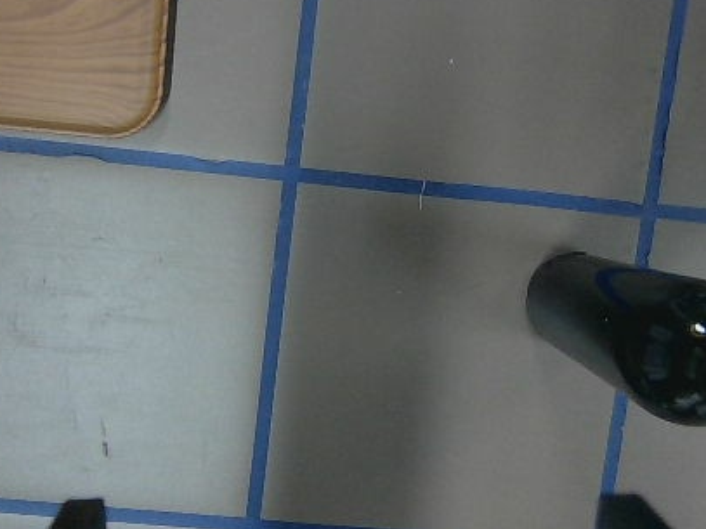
The spot at pixel (92, 91) and the spot at pixel (684, 446): which is further from the camera? Of the two, the spot at pixel (92, 91) and the spot at pixel (684, 446), the farther is the spot at pixel (684, 446).
